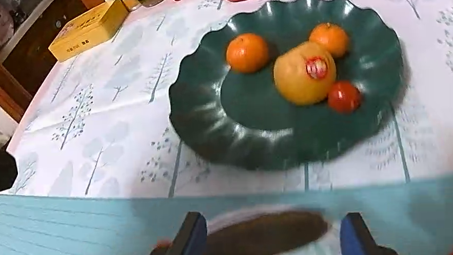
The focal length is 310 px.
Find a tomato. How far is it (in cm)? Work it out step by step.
Pixel: (344, 98)
Opposite edges: (327, 96), (360, 96)
Size in pixels = 360 - 327 = 33 px
True size ~ 2.9 cm
Distance = focal length * true size / size in pixels = 310 * 2.9 / 33 = 27.2 cm
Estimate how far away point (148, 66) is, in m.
0.432
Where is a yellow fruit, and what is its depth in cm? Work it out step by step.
Pixel: (304, 72)
Opposite edges: (278, 91), (333, 59)
Size in pixels = sqrt((333 - 278)**2 + (91 - 59)**2) = 64 px
True size ~ 5.6 cm
Distance = focal length * true size / size in pixels = 310 * 5.6 / 64 = 27.1 cm
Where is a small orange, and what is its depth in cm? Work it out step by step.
Pixel: (247, 52)
Opposite edges: (226, 53), (269, 53)
Size in pixels = 269 - 226 = 43 px
True size ~ 4.6 cm
Distance = focal length * true size / size in pixels = 310 * 4.6 / 43 = 33.2 cm
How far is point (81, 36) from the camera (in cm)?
54.0
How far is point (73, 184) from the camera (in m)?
0.336
